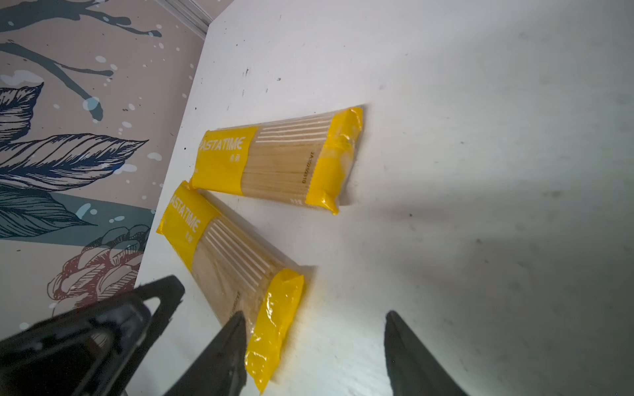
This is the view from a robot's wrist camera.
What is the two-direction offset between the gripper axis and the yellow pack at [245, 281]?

left 2.4 in, down 2.7 in

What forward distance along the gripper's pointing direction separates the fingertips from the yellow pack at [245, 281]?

3.4 in

